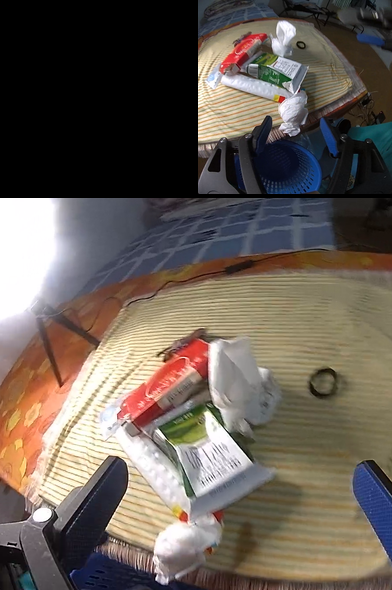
point (119, 434) or the mat located at (324, 470) in front: mat located at (324, 470)
camera depth of the ball located at (182, 549) (mm): 224
d(the mat located at (324, 470), the ball located at (182, 549)) (mm): 161
